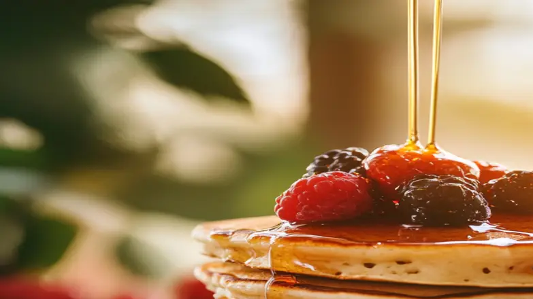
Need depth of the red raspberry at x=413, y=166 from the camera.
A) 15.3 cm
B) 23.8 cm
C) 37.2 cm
C) 37.2 cm
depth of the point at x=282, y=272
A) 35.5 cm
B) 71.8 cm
A) 35.5 cm
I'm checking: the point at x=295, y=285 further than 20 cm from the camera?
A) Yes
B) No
A) Yes
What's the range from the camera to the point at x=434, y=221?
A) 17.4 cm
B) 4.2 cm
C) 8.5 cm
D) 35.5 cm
D) 35.5 cm
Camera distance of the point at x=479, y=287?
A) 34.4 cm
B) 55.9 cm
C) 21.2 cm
A) 34.4 cm
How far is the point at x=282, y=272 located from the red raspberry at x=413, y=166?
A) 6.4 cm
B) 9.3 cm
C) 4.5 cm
C) 4.5 cm
